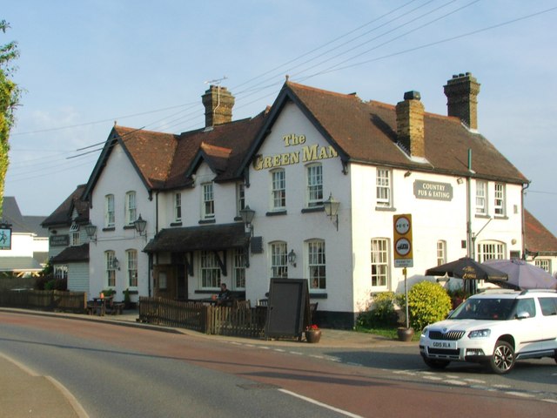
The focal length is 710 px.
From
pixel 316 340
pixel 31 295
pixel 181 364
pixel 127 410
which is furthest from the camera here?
pixel 31 295

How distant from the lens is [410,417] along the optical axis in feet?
32.3

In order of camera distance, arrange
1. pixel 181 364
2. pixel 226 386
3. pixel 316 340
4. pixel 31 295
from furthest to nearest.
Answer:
1. pixel 31 295
2. pixel 316 340
3. pixel 181 364
4. pixel 226 386

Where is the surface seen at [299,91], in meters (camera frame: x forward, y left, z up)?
(26.34, -0.80, 4.37)

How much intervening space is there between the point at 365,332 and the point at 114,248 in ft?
54.4

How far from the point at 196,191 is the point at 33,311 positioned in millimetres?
11146

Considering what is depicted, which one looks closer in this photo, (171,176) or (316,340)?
(316,340)

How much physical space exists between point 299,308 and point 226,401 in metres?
10.4

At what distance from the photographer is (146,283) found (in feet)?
109

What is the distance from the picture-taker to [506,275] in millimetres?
24188

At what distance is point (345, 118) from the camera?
26609mm

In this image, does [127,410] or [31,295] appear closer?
[127,410]

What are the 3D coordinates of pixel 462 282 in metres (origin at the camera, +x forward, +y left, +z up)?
(28.08, -7.32, -2.92)

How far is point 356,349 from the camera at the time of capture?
64.1 feet

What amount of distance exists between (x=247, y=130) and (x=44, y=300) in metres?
13.7

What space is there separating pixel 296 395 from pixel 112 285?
25697 millimetres

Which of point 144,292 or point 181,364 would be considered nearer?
point 181,364

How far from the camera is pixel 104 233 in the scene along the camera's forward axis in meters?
36.2

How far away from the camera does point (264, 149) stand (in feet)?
90.4

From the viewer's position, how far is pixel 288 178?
26578 mm

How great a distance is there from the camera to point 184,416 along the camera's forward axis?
1005 centimetres

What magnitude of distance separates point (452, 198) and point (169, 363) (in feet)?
52.4

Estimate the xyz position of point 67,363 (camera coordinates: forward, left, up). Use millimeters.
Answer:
(15812, 4725, -3459)
